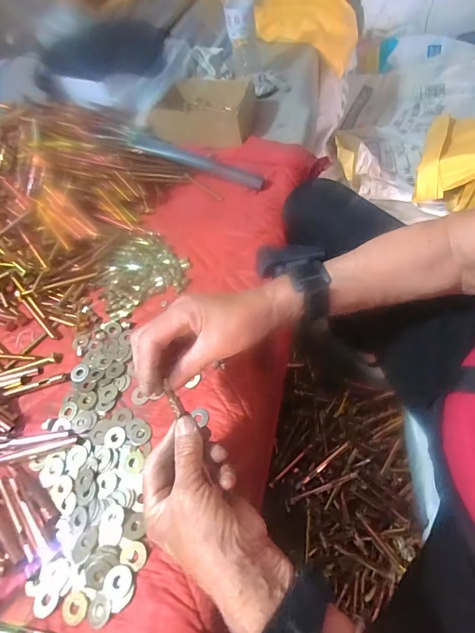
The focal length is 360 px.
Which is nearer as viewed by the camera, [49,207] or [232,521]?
[232,521]

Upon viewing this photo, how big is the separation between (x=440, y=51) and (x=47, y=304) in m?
1.581

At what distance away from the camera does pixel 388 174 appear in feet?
3.748

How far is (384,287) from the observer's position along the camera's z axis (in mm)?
328

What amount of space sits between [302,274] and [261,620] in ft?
0.804

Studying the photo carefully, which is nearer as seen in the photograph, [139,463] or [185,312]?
[185,312]

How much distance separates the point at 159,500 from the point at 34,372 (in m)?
0.264

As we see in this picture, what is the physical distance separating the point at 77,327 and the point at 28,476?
0.570 feet

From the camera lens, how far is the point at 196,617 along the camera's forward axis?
0.996ft

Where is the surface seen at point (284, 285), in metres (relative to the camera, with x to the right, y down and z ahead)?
(0.044, -0.030, 0.326)

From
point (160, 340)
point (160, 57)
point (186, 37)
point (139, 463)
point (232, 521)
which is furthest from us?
point (186, 37)

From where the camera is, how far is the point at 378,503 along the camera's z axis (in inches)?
22.09

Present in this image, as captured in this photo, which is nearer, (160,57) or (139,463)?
(139,463)

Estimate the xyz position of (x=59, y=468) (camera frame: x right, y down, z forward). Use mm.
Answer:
(-176, 149, 382)

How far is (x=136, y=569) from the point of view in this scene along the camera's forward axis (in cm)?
32.4

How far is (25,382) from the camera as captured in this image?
0.453 meters

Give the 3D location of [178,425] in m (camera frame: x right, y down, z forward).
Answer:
(-0.047, 0.088, 0.304)

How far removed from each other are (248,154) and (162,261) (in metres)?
0.269

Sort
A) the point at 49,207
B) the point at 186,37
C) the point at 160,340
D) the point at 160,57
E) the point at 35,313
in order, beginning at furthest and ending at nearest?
the point at 186,37 → the point at 160,57 → the point at 49,207 → the point at 35,313 → the point at 160,340

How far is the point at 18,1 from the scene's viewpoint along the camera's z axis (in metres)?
1.105

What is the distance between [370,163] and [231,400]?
1.039 m

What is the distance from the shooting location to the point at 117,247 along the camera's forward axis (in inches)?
21.71

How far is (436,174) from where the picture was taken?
3.201ft
